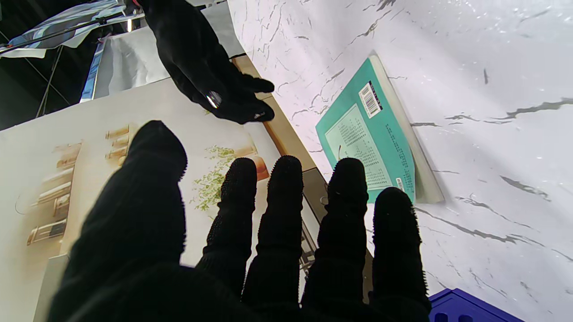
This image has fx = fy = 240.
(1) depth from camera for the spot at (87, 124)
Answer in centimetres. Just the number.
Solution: 102.3
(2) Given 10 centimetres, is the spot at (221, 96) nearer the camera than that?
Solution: no
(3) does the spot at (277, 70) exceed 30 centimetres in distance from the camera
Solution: yes
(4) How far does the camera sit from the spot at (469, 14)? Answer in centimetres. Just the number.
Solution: 13.7
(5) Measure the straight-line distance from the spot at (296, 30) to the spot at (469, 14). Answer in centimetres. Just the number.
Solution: 27.1
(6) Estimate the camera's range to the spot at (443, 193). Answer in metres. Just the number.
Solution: 0.206
